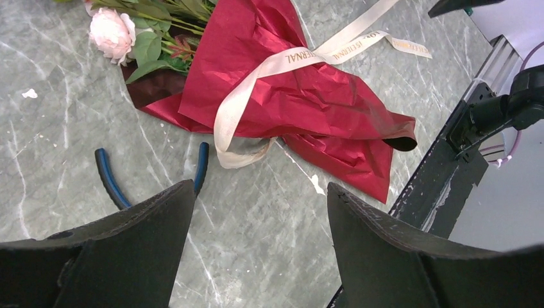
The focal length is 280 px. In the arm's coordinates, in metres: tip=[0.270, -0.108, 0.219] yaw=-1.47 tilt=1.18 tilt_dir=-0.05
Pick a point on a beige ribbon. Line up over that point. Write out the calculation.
Beige ribbon: pixel (295, 58)
Going straight down, the gripper lands at: (207, 210)
Error right in the image ≈ 0.083 m
Error up in the image ≈ 0.185 m
Image right, in the arm's axes = (cos(yaw), sin(yaw)) = (cos(-1.47), sin(-1.47)) = (0.101, -0.995)
Image up, in the arm's axes = (-sin(yaw), cos(yaw)) = (0.995, 0.101)
Move = error right · image right + error up · image up = 0.083 · (0.101, -0.995) + 0.185 · (0.995, 0.101) = (0.192, -0.064) m
Target = tip + move = (0.270, -0.108) + (0.192, -0.064) = (0.462, -0.172) m
Length of the move = √(0.192² + (-0.064)²) = 0.202 m
Lined up before moving (within 0.02 m)? 0.202 ≥ 0.02, so no
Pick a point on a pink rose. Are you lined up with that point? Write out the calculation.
Pink rose: pixel (112, 35)
Going straight down, the gripper lands at: (207, 210)
Error right in the image ≈ -0.120 m
Error up in the image ≈ 0.173 m
Image right, in the arm's axes = (cos(yaw), sin(yaw)) = (cos(-1.47), sin(-1.47)) = (0.101, -0.995)
Image up, in the arm's axes = (-sin(yaw), cos(yaw)) = (0.995, 0.101)
Move = error right · image right + error up · image up = -0.120 · (0.101, -0.995) + 0.173 · (0.995, 0.101) = (0.160, 0.137) m
Target = tip + move = (0.270, -0.108) + (0.160, 0.137) = (0.430, 0.029) m
Length of the move = √(0.160² + 0.137²) = 0.211 m
Lined up (within 0.02 m)? 0.211 ≥ 0.02, so no
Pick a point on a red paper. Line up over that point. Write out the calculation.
Red paper: pixel (314, 106)
Going straight down, the gripper lands at: (207, 210)
Error right in the image ≈ 0.115 m
Error up in the image ≈ 0.130 m
Image right, in the arm's axes = (cos(yaw), sin(yaw)) = (cos(-1.47), sin(-1.47)) = (0.101, -0.995)
Image up, in the arm's axes = (-sin(yaw), cos(yaw)) = (0.995, 0.101)
Move = error right · image right + error up · image up = 0.115 · (0.101, -0.995) + 0.130 · (0.995, 0.101) = (0.141, -0.101) m
Target = tip + move = (0.270, -0.108) + (0.141, -0.101) = (0.411, -0.209) m
Length of the move = √(0.141² + (-0.101)²) = 0.173 m
Lined up before moving (within 0.02 m)? 0.173 ≥ 0.02, so no
